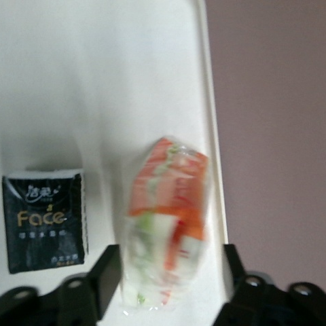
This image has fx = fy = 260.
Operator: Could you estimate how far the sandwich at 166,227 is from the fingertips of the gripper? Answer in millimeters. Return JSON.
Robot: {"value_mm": 19}
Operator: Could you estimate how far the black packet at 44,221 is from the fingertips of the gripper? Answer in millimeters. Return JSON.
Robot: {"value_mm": 105}
